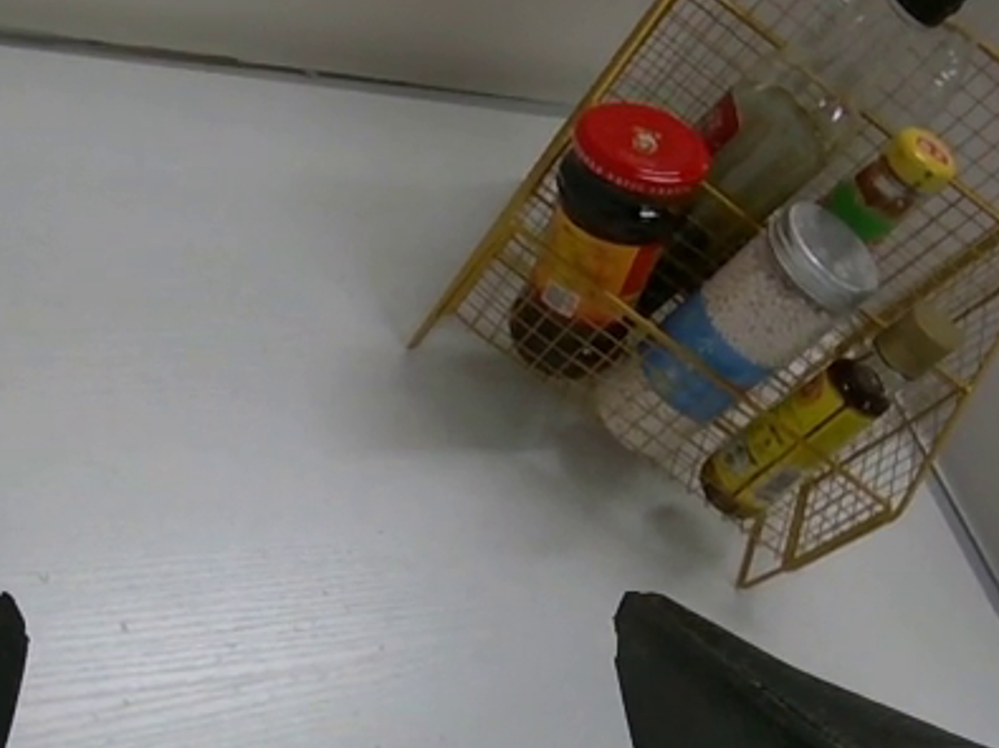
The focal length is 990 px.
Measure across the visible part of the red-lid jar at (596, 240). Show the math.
True size ≈ 14.4 cm
Edge pixels: (537, 366), (659, 110)
Size in pixels = sqrt((659 - 537)^2 + (366 - 110)^2) = 284 px
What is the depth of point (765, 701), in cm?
9.7
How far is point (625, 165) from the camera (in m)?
0.448
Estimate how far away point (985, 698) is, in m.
0.648
